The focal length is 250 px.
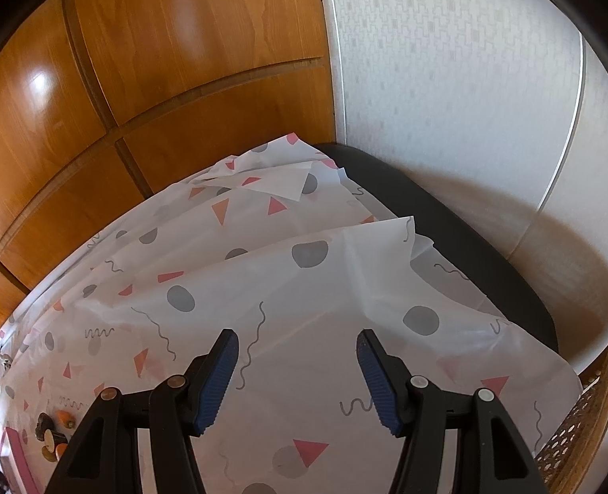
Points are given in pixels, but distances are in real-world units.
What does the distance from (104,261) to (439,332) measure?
0.390 meters

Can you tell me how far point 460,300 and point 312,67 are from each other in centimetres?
42.8

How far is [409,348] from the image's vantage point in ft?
0.593

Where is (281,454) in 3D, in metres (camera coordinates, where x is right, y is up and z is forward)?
(-0.016, -0.157, 0.137)

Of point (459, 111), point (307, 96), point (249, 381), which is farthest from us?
point (307, 96)

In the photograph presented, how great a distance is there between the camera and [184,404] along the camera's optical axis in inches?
2.40

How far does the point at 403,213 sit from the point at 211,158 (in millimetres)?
312

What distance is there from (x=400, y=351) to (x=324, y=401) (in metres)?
0.075

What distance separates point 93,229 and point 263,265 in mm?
353

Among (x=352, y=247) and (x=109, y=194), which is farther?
(x=109, y=194)

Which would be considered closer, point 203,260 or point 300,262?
point 300,262

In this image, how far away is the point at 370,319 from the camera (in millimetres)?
200

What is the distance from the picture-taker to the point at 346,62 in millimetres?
340

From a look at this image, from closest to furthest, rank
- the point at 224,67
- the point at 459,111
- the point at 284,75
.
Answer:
the point at 459,111
the point at 224,67
the point at 284,75

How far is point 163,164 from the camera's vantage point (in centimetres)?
33.2

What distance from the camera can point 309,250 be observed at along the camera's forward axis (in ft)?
0.645

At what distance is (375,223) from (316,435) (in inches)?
7.06

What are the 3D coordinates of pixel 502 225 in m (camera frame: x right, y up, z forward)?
(0.260, 0.035, 0.242)

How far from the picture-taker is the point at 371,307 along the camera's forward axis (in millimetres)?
194

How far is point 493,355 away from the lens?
150 mm

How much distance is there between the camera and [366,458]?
0.128 m

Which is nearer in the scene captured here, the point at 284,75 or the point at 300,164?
the point at 300,164

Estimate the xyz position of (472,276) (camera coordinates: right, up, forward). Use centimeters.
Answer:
(18.6, -2.9, 22.2)
